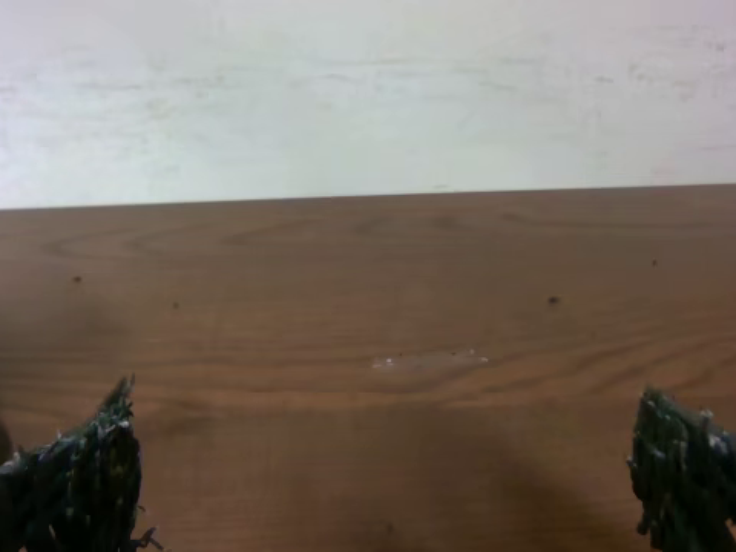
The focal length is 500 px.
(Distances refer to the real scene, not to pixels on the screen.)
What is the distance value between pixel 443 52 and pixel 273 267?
0.928 feet

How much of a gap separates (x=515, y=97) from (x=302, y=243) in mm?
279

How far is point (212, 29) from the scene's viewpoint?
1.651 ft

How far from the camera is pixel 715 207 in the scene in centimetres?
52.7

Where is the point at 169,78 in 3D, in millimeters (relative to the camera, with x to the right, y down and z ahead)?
(-211, -209, 527)

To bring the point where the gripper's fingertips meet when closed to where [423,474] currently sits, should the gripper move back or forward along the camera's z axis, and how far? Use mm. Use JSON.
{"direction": "forward", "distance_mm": 176}

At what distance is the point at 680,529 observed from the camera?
3.08 inches

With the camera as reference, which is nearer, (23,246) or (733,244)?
(733,244)

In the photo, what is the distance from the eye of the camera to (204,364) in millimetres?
360

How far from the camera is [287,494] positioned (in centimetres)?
26.7

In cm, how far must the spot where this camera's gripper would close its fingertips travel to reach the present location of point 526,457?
21.2

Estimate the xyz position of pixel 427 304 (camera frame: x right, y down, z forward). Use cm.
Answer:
(4.8, 2.3, 40.4)

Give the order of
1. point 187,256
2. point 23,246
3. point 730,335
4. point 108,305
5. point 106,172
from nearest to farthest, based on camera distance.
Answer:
point 730,335, point 108,305, point 187,256, point 23,246, point 106,172

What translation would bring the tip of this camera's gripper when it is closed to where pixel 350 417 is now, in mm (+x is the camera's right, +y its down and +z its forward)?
(-12, 53, 213)

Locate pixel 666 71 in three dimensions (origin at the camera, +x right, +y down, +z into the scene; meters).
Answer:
(0.318, -0.218, 0.520)

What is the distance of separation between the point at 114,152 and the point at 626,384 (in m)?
0.563

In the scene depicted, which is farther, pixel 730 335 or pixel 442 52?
pixel 442 52

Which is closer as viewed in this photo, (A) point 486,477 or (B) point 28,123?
(A) point 486,477

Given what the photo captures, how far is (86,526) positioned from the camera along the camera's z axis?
82mm

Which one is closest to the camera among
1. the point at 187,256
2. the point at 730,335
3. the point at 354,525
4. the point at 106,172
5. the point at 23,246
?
the point at 354,525

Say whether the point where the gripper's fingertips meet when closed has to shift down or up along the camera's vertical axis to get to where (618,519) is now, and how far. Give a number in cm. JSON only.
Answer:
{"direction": "down", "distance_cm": 8.6}

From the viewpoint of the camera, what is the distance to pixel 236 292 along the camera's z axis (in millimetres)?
436

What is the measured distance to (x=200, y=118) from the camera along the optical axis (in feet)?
1.802

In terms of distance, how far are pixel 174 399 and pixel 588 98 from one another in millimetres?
504

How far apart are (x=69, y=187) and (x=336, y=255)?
353 mm

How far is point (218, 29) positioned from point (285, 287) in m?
0.279

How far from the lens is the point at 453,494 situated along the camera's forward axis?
260mm
